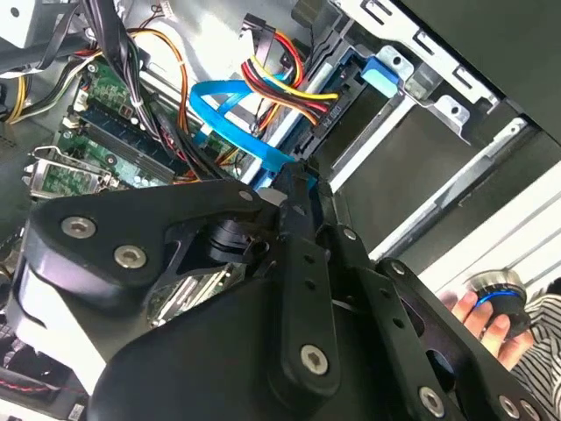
How far away does the round blue-ringed knob @ (497, 288) sit from the point where this was shot (cm)? Leave out the unit.
39.4
What depth would a depth sensor at the camera report for pixel (482, 65) (cm)? Leave out the unit.
13.2
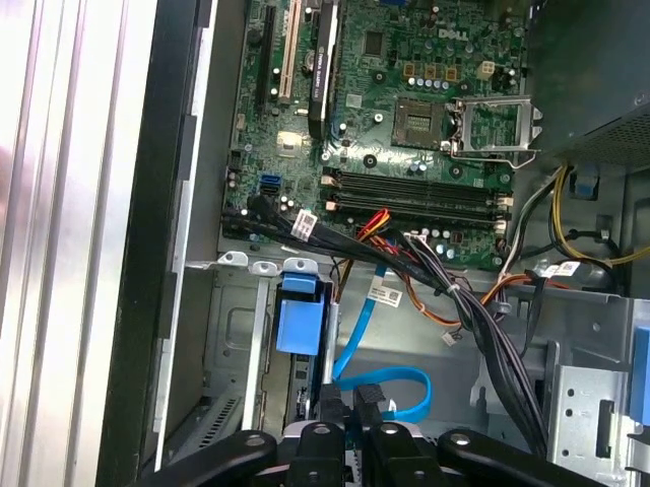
How far away does the disk @ (302, 327) sit from the point where this was shot (cm)? Leave out the unit.
20.5
What depth would a depth sensor at the camera report for pixel (263, 177) (cm)? Leave out the unit.
34.5
